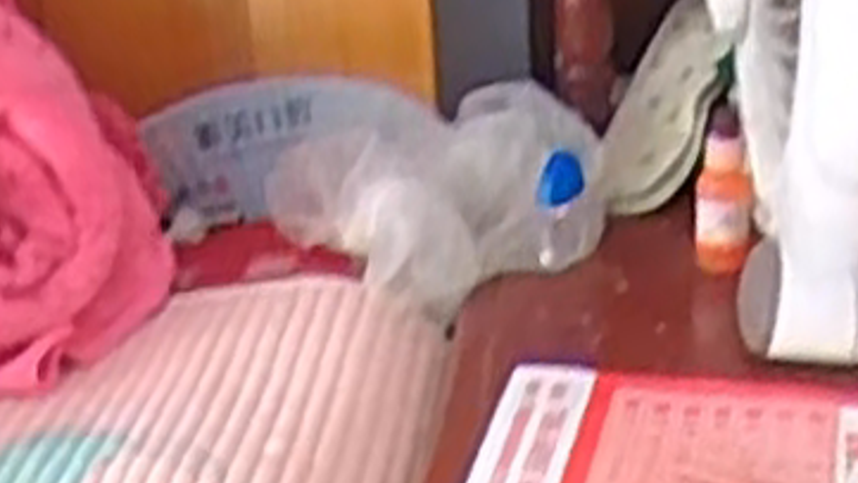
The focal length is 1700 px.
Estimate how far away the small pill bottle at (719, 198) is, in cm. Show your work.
Endpoints: (724, 103), (723, 275)
Real span: about 7.7 cm
Apparent span = sqrt((724 - 723)^2 + (275 - 103)^2) = 172 px
Depth = focal length * real span / apparent span = 1700 * 7.7 / 172 = 76.1 cm
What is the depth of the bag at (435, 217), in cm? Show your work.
Endpoints: (279, 232), (599, 140)
Real span: about 16.1 cm
Apparent span = sqrt((599 - 279)^2 + (232 - 140)^2) = 333 px
Depth = focal length * real span / apparent span = 1700 * 16.1 / 333 = 82.2 cm
